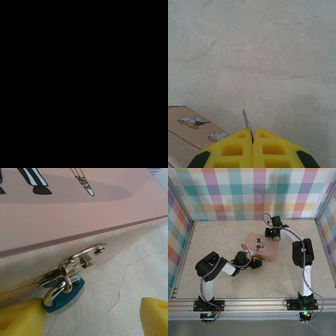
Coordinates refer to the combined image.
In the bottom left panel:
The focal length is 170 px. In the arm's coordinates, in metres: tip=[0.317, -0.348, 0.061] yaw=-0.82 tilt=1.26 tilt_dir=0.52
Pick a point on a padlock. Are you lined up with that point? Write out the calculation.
Padlock: at (64, 296)
Going straight down, the gripper lands at: (57, 325)
Error right in the picture ≈ -0.020 m (measured in the arm's xy plane; from this camera angle, the point appears right of the landing spot)
Error up in the picture ≈ -0.001 m
Picture right, in the arm's axes = (cos(yaw), sin(yaw)) = (cos(-0.82), sin(-0.82)) = (0.682, -0.731)
Picture up, in the arm's axes = (-sin(yaw), cos(yaw)) = (0.731, 0.682)
Move = error right × picture right + error up × picture up = -0.020 × (0.682, -0.731) + (-0.001) × (0.731, 0.682) = (-0.014, 0.014) m
Goal = tip + move = (0.317, -0.348) + (-0.014, 0.014) = (0.303, -0.334) m
Distance to move = √((-0.014)² + 0.014²) = 0.01980 m
Lined up (within 0.02 m)? 0.01980 < 0.02, so yes
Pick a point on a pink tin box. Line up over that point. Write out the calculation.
Pink tin box: at (64, 220)
Going straight down, the gripper lands at: (57, 325)
Error right in the picture ≈ -0.041 m (measured in the arm's xy plane; from this camera angle, the point appears right of the landing spot)
Error up in the picture ≈ 0.006 m
Picture right, in the arm's axes = (cos(yaw), sin(yaw)) = (cos(-0.82), sin(-0.82)) = (0.682, -0.731)
Picture up, in the arm's axes = (-sin(yaw), cos(yaw)) = (0.731, 0.682)
Move = error right × picture right + error up × picture up = -0.041 × (0.682, -0.731) + 0.006 × (0.731, 0.682) = (-0.024, 0.034) m
Goal = tip + move = (0.317, -0.348) + (-0.024, 0.034) = (0.293, -0.314) m
Distance to move = √((-0.024)² + 0.034²) = 0.042 m
Lined up before the move (within 0.02 m)? 0.042 ≥ 0.02, so no
